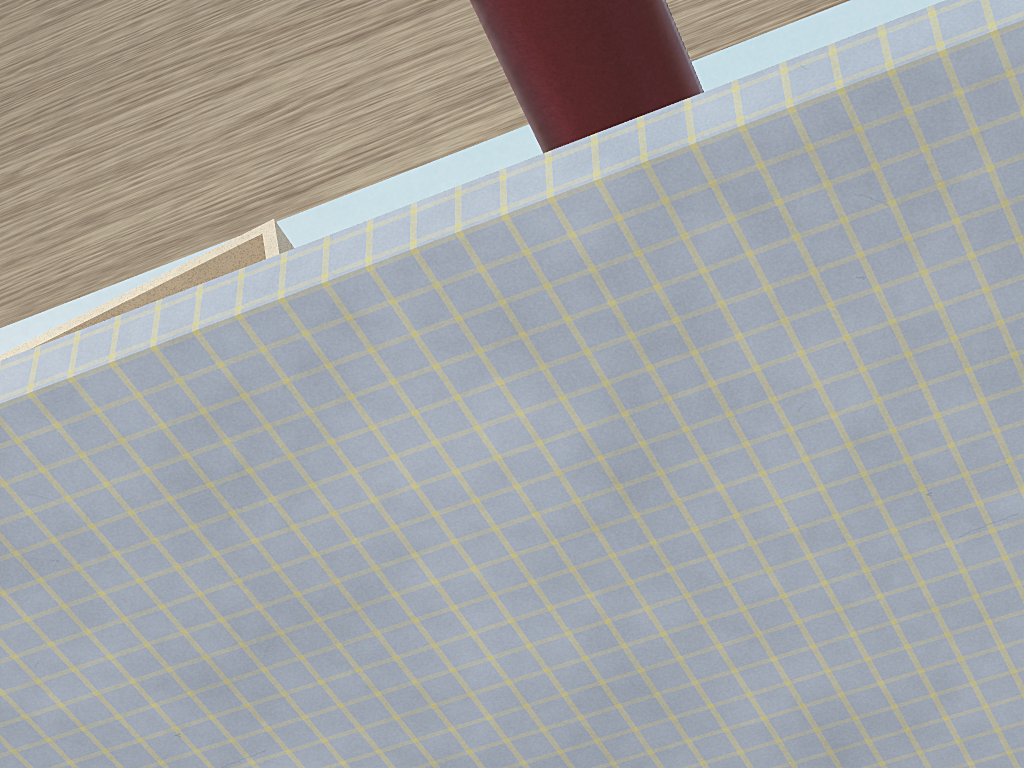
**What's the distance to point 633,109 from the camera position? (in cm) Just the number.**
103.8

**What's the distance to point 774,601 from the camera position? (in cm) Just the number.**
74.4

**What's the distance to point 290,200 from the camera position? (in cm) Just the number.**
342.0

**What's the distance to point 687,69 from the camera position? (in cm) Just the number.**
105.7

